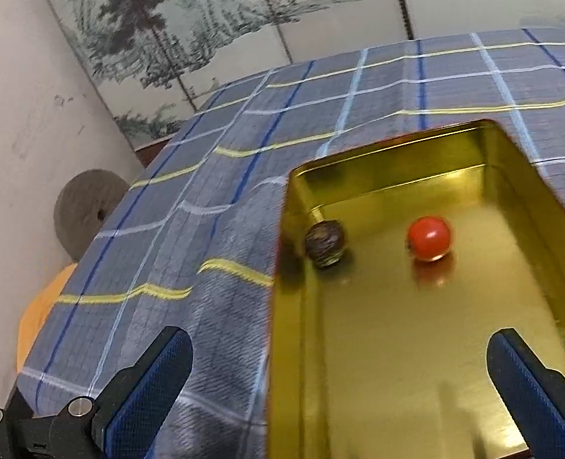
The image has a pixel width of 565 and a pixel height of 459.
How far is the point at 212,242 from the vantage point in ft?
1.021

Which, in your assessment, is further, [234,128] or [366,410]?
[234,128]

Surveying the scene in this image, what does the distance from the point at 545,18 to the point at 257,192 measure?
36.91 inches

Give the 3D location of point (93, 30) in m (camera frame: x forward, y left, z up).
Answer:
(1.284, 0.892, 0.874)

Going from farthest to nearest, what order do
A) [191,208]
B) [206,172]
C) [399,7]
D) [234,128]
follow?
[399,7]
[234,128]
[206,172]
[191,208]

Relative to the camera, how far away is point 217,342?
23.2 centimetres

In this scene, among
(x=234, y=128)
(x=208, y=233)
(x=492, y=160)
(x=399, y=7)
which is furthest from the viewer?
(x=399, y=7)

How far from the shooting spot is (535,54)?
38.9 cm

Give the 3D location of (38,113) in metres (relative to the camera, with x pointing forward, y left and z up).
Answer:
(1.330, 1.164, 0.521)

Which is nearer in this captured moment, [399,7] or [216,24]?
[399,7]

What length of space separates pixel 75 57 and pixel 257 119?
152.3 cm

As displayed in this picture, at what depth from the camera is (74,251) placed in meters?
1.422

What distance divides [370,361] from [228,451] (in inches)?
4.04

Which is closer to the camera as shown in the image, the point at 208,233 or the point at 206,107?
the point at 208,233

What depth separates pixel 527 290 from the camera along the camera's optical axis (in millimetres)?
184

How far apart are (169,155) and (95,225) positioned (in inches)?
46.04

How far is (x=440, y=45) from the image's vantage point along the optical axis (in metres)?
0.513

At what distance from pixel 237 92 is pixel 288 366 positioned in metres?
0.614

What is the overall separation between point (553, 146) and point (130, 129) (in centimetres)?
182.4

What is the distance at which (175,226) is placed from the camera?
378mm

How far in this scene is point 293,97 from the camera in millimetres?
549

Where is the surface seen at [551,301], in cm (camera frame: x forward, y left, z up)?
(17.1, -16.1, -4.5)

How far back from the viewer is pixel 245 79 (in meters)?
0.733
